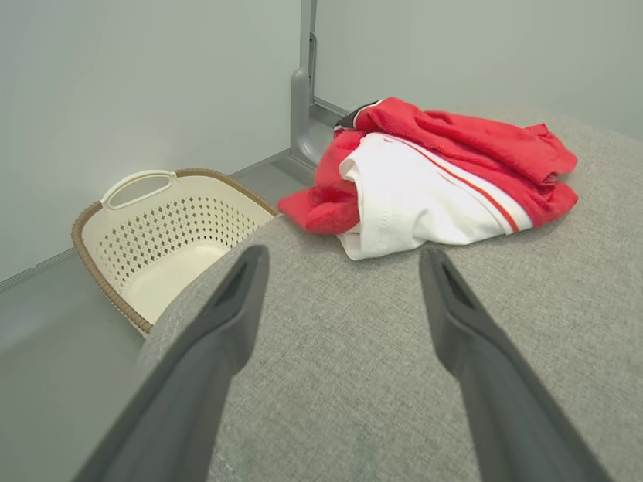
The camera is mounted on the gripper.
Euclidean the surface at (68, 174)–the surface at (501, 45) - 76cm
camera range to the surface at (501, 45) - 69cm
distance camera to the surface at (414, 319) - 19cm
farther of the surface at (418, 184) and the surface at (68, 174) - The surface at (68, 174)
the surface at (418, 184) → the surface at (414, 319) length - 8cm
